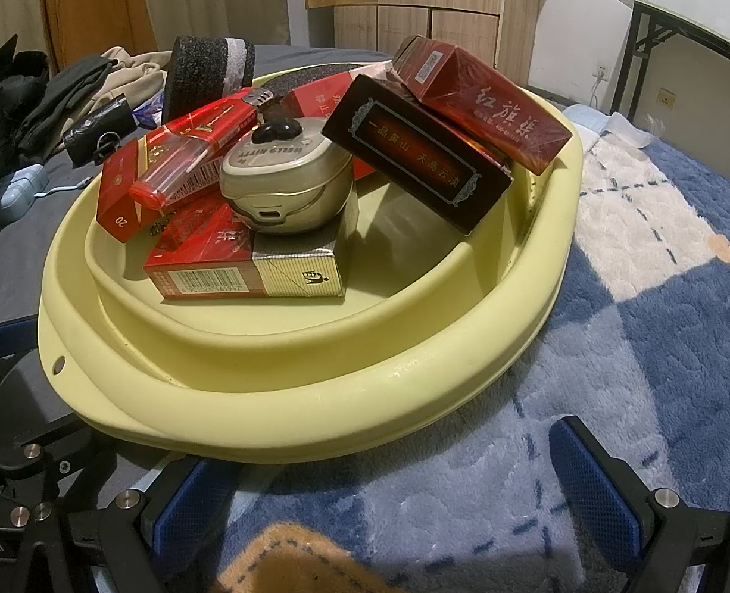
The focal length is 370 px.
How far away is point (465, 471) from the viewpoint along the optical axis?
109 millimetres

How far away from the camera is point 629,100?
3.930 feet

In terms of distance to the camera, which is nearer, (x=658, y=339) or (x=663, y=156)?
(x=658, y=339)

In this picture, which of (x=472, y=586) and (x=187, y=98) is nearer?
(x=472, y=586)

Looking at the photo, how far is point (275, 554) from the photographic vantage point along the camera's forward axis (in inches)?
3.71

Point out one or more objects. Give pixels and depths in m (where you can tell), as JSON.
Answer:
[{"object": "dark brown box", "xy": [417, 147]}, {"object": "red lighter", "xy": [197, 153]}, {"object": "black foam roll", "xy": [206, 67], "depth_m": 0.169}, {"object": "round silver tin", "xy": [286, 183]}, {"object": "blue-and-white checked blanket", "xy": [691, 326], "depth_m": 0.122}, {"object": "metal table", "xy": [721, 46]}]

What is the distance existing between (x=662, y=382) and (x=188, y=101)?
0.273m

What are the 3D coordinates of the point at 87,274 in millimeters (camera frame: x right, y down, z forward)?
(-119, -11, 124)

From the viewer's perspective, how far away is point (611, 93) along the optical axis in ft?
4.140

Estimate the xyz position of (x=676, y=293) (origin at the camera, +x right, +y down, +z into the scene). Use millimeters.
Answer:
(153, -4, 134)

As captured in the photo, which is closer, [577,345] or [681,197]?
[577,345]

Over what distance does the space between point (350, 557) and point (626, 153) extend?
28.1 cm

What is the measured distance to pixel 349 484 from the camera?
0.110 m

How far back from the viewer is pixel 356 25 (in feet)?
5.117

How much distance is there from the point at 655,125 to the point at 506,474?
6.167ft

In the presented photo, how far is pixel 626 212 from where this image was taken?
0.539 feet

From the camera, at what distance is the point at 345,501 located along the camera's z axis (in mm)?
106

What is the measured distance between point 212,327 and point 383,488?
89 millimetres
